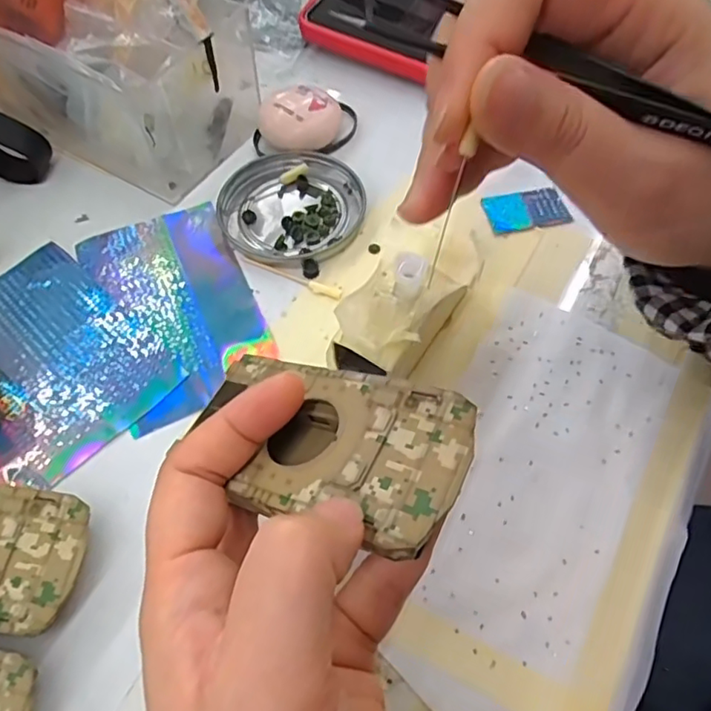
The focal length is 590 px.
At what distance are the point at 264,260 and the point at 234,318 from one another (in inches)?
1.49

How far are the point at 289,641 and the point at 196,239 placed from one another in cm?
25.0

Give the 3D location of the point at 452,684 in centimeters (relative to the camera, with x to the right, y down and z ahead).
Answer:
(3.5, 11.8, 21.0)

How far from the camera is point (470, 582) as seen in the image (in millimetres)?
228

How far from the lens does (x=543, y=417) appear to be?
0.861 feet

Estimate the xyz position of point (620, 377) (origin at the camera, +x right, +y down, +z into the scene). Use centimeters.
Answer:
(12.3, 1.0, 27.2)

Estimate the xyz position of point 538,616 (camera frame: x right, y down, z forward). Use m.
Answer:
(0.069, 0.098, 0.221)

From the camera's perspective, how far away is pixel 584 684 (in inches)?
8.17

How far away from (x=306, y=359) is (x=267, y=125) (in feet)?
0.502

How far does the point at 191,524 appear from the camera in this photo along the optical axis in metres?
0.158

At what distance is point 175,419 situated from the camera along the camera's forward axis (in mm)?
266

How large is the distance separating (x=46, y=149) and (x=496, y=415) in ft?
0.967

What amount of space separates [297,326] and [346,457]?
13.5 cm

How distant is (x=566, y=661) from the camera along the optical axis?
211 millimetres

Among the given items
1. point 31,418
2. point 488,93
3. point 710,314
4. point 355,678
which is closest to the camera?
point 488,93

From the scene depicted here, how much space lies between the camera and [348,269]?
1.005 ft

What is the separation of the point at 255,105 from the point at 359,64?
8.4 cm

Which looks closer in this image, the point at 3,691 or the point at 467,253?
the point at 3,691

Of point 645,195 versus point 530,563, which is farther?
point 530,563

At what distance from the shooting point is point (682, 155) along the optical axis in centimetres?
15.0

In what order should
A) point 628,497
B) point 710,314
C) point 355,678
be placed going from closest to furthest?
1. point 355,678
2. point 710,314
3. point 628,497

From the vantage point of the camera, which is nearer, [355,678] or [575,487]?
[355,678]

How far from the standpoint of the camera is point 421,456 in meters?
0.161
